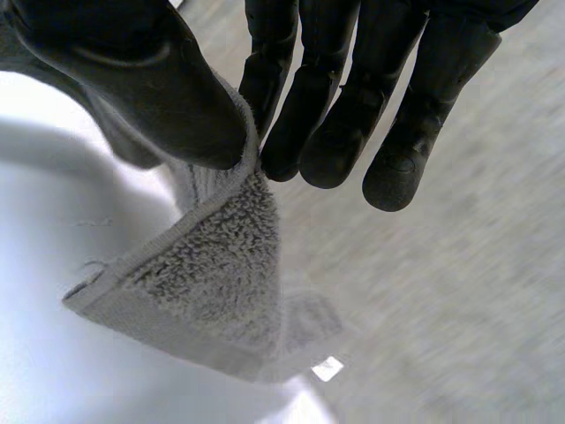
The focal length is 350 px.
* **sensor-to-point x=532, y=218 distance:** 0.496 m
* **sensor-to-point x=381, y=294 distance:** 0.568 m
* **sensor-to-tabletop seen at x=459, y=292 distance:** 0.522 m
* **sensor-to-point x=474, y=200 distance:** 0.530 m
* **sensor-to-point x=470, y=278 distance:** 0.518 m
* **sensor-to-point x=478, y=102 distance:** 0.544 m
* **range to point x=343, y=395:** 0.571 m
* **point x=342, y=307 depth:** 0.592 m
